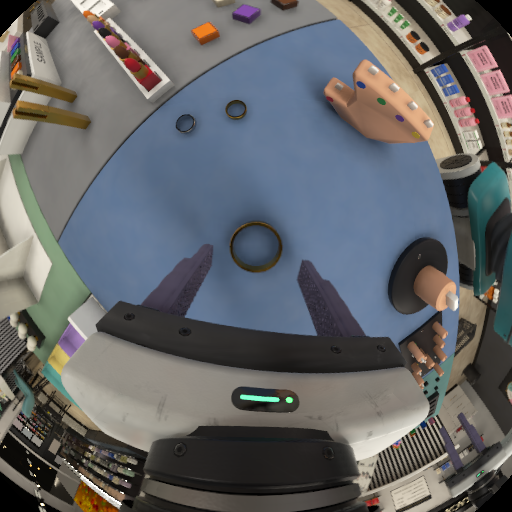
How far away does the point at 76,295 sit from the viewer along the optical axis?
28.2 centimetres

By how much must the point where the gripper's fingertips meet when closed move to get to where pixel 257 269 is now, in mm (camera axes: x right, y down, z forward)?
(1, 9, 37)

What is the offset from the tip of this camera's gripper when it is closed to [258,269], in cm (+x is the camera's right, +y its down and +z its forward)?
(0.3, 0.9, 3.7)

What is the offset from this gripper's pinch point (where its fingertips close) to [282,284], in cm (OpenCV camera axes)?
(3.5, 3.1, 5.7)

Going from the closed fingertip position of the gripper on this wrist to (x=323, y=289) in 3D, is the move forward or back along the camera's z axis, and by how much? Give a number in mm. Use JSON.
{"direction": "back", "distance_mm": 63}

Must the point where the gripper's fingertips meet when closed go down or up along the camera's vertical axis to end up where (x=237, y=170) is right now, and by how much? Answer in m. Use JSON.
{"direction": "up", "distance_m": 0.105}

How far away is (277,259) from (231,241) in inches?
2.28

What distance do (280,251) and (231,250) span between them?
0.057 meters

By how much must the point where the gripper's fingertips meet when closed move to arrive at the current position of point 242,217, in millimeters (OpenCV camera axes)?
(-16, -53, 28)

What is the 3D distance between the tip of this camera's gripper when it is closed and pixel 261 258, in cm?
4.6

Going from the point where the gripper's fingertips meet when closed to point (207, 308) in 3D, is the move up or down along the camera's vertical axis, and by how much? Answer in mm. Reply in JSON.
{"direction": "down", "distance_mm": 68}

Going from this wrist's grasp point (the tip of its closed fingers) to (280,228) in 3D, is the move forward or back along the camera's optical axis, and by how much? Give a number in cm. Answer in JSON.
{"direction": "forward", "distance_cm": 3.2}

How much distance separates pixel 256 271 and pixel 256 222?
5.9 cm

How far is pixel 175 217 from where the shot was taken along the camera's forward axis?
23.6 cm

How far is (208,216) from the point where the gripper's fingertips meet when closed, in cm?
8.4

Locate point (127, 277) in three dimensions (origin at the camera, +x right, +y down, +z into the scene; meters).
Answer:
(-0.195, 0.033, 0.265)

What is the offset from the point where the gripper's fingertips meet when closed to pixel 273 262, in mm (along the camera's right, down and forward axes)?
(20, 1, 32)

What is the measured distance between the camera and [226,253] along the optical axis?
0.824 ft

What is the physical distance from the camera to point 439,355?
0.292m

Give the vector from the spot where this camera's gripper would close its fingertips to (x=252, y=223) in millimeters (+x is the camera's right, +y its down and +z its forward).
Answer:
(-4, -43, 16)
